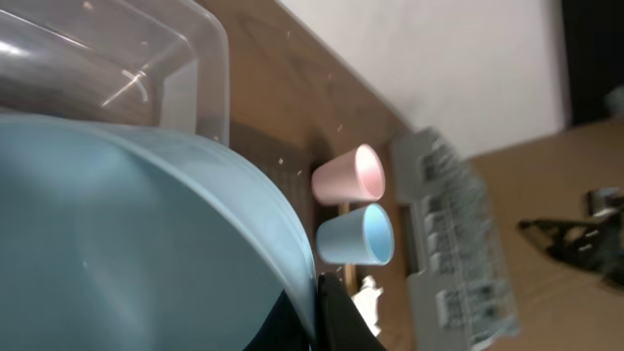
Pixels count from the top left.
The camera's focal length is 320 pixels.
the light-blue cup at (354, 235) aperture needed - 7 centimetres
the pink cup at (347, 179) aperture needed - 7 centimetres
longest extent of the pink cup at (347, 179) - 10 centimetres
